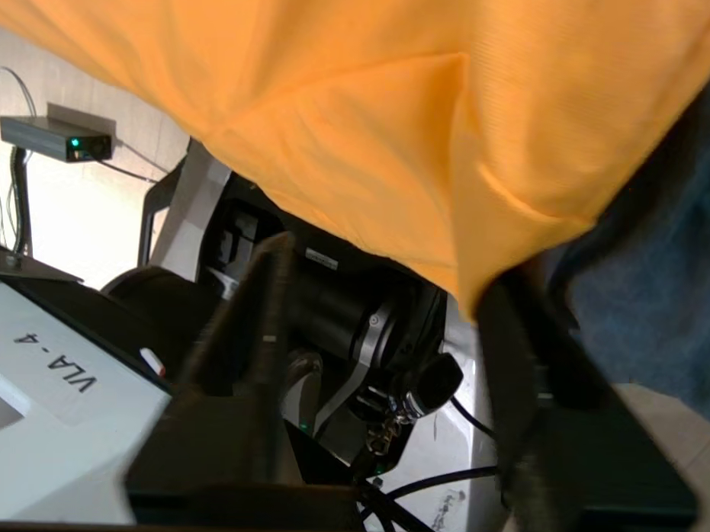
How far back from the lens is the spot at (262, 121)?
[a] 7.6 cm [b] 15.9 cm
b
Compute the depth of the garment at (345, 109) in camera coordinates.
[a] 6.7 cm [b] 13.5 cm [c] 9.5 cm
b
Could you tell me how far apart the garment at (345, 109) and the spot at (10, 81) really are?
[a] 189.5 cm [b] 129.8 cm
b
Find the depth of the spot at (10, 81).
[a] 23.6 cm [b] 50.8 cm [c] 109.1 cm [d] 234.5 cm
c
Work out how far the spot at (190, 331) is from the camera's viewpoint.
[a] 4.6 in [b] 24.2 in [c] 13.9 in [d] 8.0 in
c
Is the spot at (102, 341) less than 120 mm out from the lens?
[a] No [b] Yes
a
